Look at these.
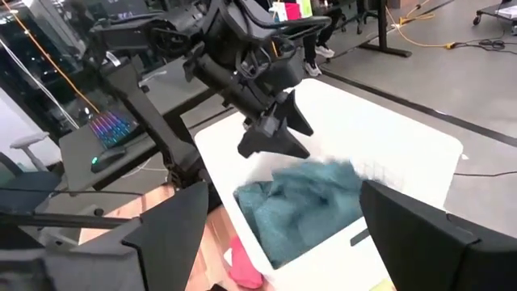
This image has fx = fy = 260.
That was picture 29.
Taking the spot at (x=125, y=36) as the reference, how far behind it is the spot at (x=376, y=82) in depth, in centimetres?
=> 223.4 cm
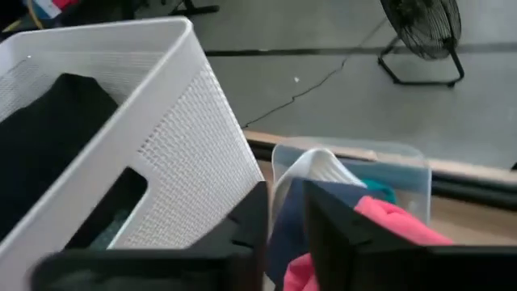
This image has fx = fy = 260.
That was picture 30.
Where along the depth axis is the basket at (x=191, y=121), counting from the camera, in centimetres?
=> 19.2 cm
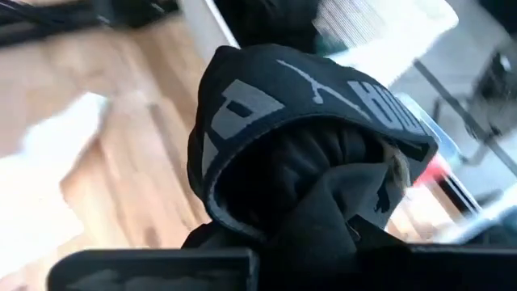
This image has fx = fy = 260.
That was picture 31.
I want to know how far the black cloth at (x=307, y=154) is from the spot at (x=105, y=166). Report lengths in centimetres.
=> 42.5 cm
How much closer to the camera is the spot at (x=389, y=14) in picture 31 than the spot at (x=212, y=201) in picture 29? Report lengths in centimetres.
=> 26.1 cm
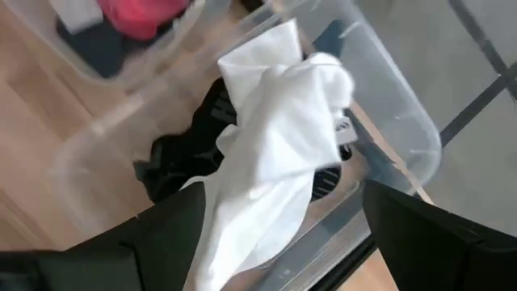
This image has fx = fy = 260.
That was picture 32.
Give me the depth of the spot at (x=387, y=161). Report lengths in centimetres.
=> 35.8 cm
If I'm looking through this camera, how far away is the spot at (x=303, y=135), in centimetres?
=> 12.3 cm
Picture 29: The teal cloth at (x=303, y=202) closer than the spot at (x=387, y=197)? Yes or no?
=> no
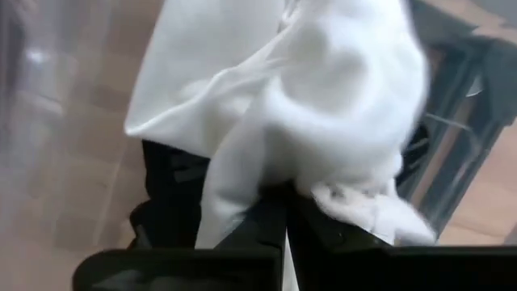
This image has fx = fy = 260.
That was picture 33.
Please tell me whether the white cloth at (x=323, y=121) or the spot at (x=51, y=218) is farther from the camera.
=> the spot at (x=51, y=218)
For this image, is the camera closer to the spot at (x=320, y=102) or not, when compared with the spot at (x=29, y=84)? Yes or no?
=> yes
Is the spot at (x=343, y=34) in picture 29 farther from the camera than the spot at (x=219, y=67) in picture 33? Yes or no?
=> yes
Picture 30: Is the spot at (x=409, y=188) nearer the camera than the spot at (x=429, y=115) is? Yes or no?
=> yes
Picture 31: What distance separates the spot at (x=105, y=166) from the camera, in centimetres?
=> 41.4 cm
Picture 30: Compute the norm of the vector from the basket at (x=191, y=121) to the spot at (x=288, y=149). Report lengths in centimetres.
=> 11.2 cm
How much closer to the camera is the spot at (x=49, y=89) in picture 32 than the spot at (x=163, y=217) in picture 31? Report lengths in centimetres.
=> 10.2 cm
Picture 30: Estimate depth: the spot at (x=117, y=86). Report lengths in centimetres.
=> 31.1 cm
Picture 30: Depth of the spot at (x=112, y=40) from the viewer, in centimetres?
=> 24.1 cm
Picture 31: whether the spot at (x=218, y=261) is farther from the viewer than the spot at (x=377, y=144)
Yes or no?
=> no
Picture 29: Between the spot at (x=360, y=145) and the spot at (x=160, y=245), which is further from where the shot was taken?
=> the spot at (x=360, y=145)
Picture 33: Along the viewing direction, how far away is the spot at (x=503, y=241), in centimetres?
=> 28.9 cm
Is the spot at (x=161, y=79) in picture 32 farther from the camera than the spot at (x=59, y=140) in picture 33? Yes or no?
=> yes
